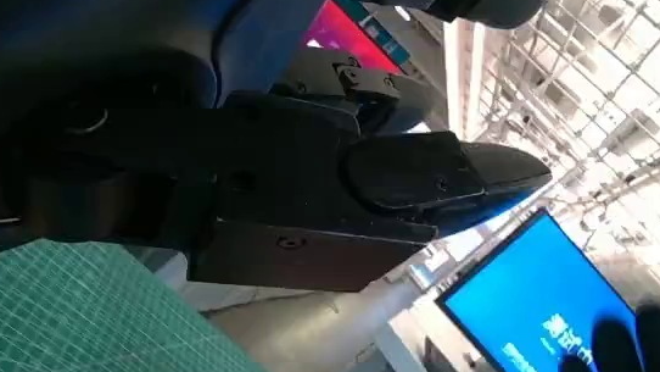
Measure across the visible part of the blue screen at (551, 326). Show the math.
Real size ≈ 31.7 cm
Edge pixels: (502, 371), (604, 279)
Size in the image = √((604 - 502)² + (371 - 279)²) = 137 px
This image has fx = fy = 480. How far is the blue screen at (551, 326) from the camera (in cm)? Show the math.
Depth = focal length · real size / size in the image = 480 · 31.7 / 137 = 111.1 cm
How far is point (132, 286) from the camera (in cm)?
40.7
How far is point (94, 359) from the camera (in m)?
0.311
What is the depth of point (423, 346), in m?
1.168
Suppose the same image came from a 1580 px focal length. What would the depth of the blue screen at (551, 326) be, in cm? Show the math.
Depth = focal length · real size / size in the image = 1580 · 31.7 / 137 = 365.6 cm
